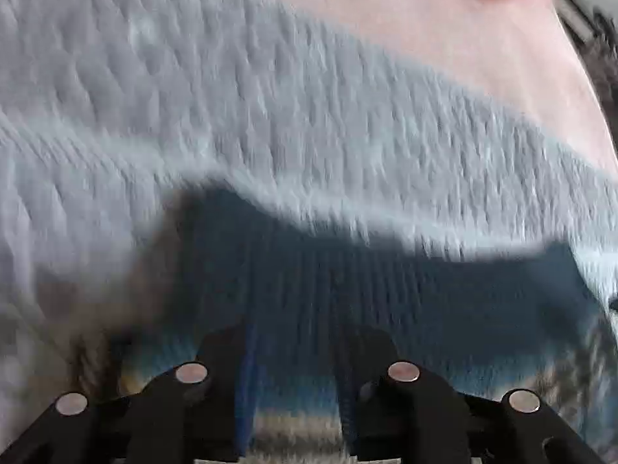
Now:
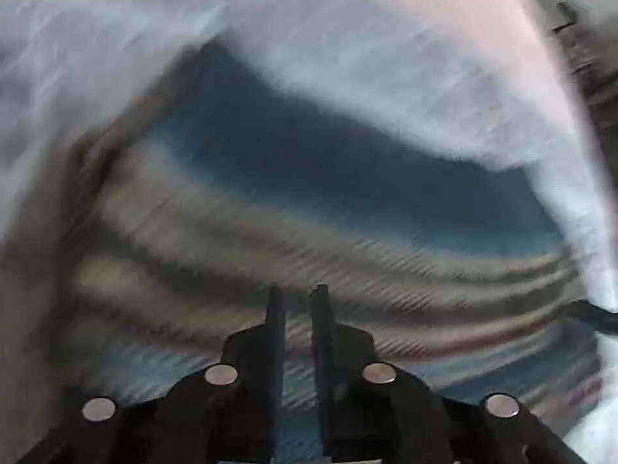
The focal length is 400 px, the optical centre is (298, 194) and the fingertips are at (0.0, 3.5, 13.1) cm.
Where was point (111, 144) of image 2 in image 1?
[114, 332]
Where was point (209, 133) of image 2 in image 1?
[224, 292]
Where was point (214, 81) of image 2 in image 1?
[222, 231]
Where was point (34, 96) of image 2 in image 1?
[19, 267]
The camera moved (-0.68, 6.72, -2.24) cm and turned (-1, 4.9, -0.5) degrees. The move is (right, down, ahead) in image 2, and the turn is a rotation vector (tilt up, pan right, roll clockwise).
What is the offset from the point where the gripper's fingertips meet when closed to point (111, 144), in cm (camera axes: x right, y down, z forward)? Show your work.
Match in image 1: (114, 332)
Lens distortion: too large to triangulate
Depth ≈ 15.2 cm
Right of the camera ≈ -7.8 cm
Down from the camera ≈ -2.1 cm
Offset = (right, down, depth) - fingertips = (-7.8, -2.1, 15.2) - (0.0, 3.5, 13.1) = (-7.8, -5.6, 2.1) cm
Between the fingers? no
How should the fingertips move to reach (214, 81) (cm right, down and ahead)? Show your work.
Match in image 1: (222, 231)
Lens distortion: small
Without the rotation = (222, 231) rotated by (1, -4.9, 0.5) degrees = (186, 224)
Disparity in y = 224 - 81 = 143 px
Pixels from centre = 224 - 194 = 30 px
Depth = (focal length · move down - pixels from centre · move ahead) / disparity = (400 · 6.72 - 30 · (-2.24)) / 143 = (2688 - (-67.2)) / 143 = 2755.2 / 143 = 19.3 cm
Right of the camera ≈ -4.2 cm
Down from the camera ≈ -5.7 cm
Offset = (right, down, depth) - fingertips = (-4.2, -5.7, 19.3) - (0.0, 3.5, 13.1) = (-4.2, -9.2, 6.2) cm
Between the fingers? no
